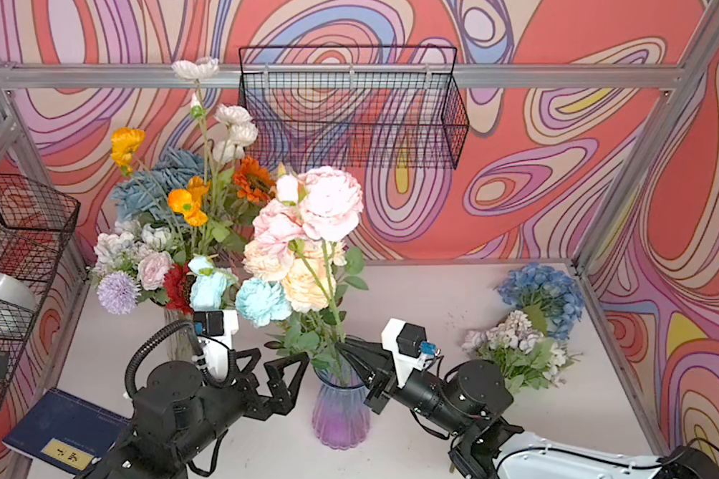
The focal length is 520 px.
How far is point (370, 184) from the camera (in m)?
1.135
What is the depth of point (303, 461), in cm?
92.9
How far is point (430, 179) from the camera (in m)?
1.126
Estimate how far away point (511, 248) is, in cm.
127.9
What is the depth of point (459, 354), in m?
1.078
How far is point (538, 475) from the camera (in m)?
0.587
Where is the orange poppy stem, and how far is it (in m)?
(186, 201), 0.723 m
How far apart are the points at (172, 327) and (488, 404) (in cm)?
36.8
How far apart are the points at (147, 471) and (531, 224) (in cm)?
103.0
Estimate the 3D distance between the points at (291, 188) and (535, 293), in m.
0.789
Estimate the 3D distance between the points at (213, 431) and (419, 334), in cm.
26.8
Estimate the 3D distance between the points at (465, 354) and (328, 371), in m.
0.381
